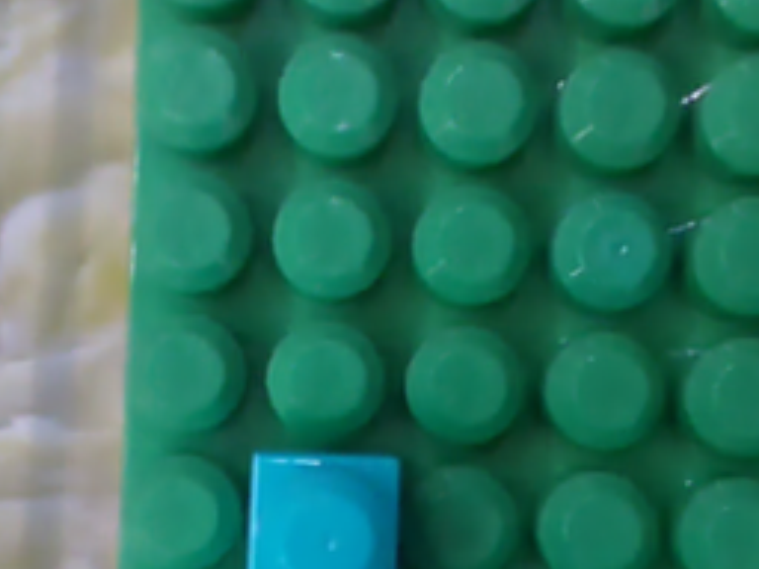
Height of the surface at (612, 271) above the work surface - 62mm
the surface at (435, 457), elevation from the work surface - 56mm
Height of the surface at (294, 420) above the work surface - 62mm
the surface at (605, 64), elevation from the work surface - 63mm
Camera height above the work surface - 359mm
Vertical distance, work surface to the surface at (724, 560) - 61mm
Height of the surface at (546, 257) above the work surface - 57mm
